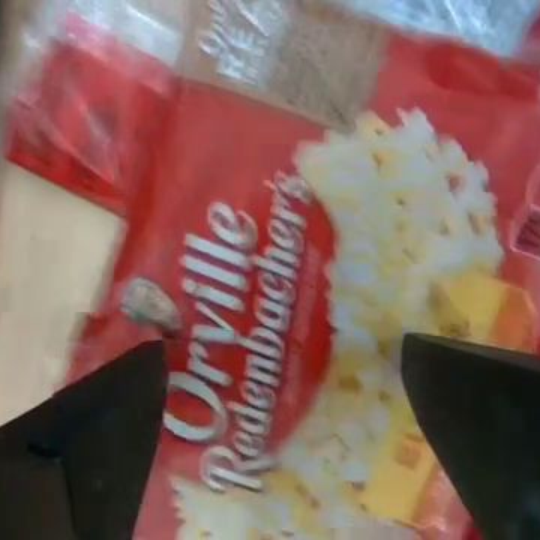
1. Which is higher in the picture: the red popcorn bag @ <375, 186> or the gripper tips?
In the picture, the red popcorn bag @ <375, 186> appears higher than the gripper tips.
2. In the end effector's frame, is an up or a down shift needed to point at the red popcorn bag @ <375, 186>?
It's up in the gripper's frame.
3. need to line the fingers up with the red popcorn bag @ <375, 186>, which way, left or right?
It's right for the red popcorn bag @ <375, 186>.
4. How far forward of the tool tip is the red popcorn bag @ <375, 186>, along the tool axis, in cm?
Something like 1.0 cm.
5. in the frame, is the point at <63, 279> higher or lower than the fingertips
In the frame, the point at <63, 279> appears higher than the fingertips.
